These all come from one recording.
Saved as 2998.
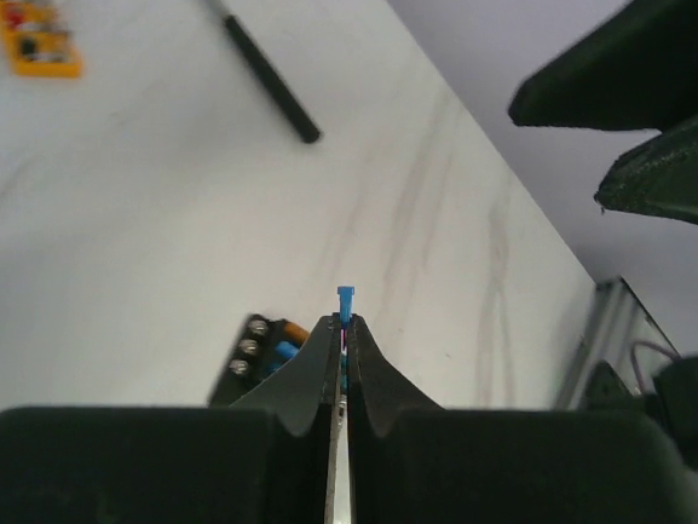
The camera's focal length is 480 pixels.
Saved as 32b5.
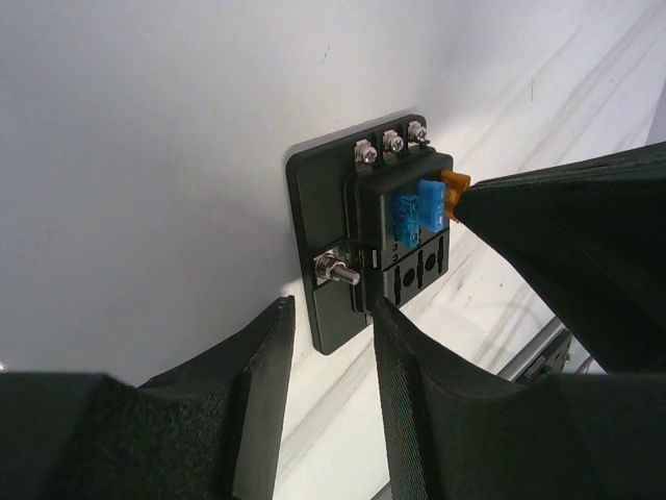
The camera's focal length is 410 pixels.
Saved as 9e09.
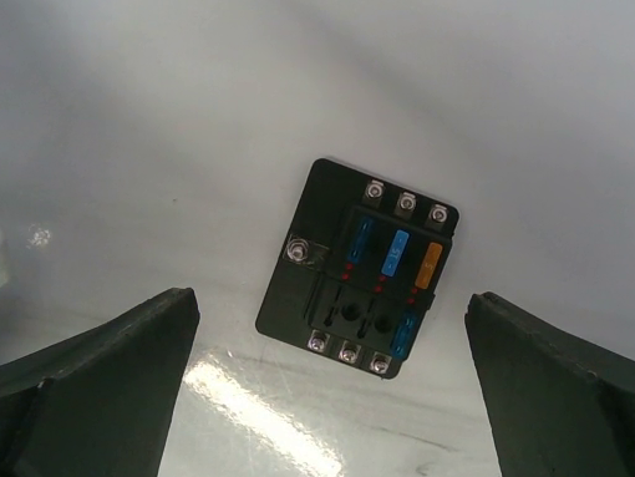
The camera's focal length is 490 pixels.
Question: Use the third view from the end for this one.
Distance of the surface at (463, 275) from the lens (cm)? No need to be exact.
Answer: 48

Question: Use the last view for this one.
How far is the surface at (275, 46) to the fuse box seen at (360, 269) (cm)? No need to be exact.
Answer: 11

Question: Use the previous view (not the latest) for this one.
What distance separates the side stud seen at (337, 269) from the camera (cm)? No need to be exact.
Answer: 15

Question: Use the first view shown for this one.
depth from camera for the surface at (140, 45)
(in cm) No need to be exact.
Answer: 36

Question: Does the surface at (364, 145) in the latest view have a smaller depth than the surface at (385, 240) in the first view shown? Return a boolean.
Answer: true

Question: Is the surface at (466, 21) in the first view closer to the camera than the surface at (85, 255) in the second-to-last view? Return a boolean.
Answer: false

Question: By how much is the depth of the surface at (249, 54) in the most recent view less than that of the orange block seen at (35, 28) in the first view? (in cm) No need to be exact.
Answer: 7

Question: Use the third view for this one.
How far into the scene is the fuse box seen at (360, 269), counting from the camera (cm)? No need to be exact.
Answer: 21

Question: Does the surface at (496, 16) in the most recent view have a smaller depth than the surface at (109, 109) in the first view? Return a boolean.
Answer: true

